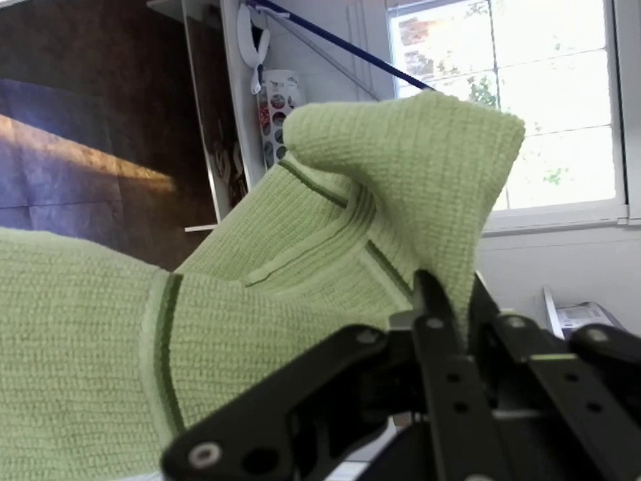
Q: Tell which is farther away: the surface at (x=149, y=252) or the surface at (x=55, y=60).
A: the surface at (x=149, y=252)
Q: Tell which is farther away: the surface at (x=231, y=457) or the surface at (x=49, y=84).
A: the surface at (x=49, y=84)
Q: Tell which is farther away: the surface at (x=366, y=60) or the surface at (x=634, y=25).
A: the surface at (x=366, y=60)
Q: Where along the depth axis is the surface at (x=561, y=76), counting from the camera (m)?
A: 1.48 m
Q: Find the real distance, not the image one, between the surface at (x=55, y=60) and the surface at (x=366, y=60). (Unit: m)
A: 0.92 m
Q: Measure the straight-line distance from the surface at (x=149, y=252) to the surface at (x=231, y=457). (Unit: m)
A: 1.58 m
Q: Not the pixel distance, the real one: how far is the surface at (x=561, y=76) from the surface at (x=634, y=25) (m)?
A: 0.23 m
